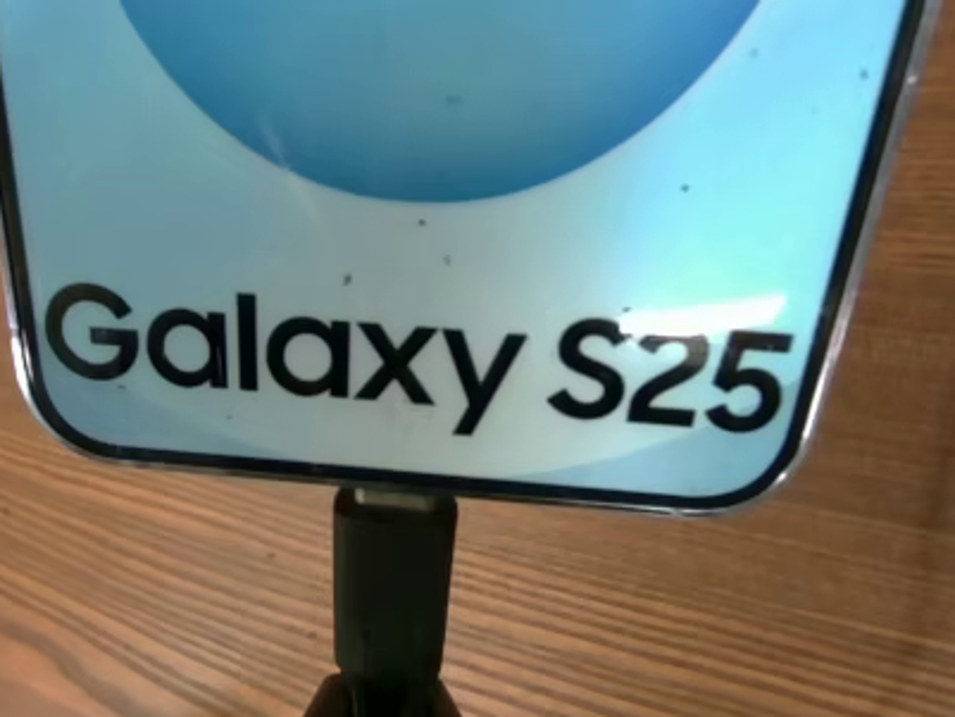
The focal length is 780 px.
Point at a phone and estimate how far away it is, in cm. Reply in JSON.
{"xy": [432, 241], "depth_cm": 5.6}
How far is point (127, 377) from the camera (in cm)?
6.2
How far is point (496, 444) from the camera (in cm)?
6.1
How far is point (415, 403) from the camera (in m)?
0.060
